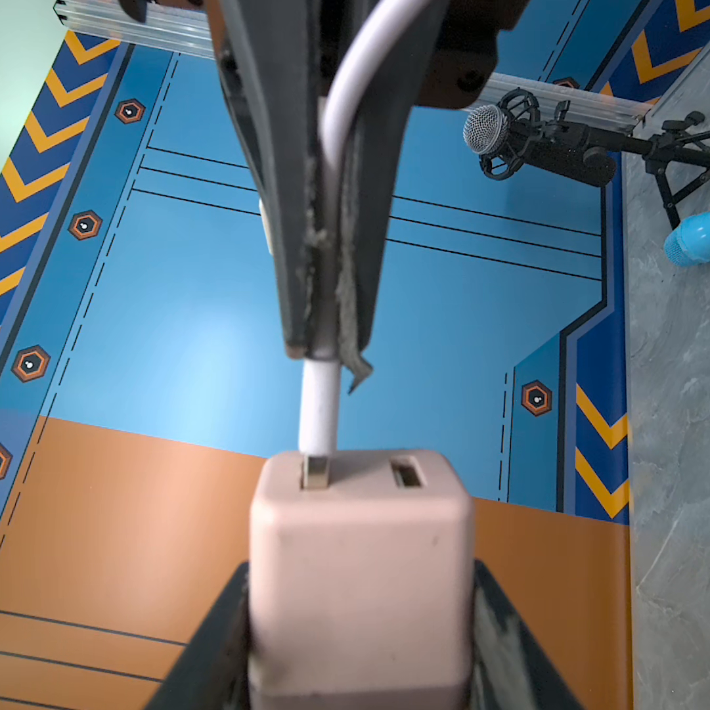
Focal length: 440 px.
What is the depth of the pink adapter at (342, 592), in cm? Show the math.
Physical span ~ 3.8 cm
Endpoints: (249, 592), (471, 592)
Span in pixels = 471 - 249 = 222 px
Distance = focal length * physical span / span in pixels = 440 * 3.8 / 222 = 7.5 cm
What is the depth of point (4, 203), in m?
0.636
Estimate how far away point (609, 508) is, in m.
0.578
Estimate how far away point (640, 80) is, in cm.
68.7
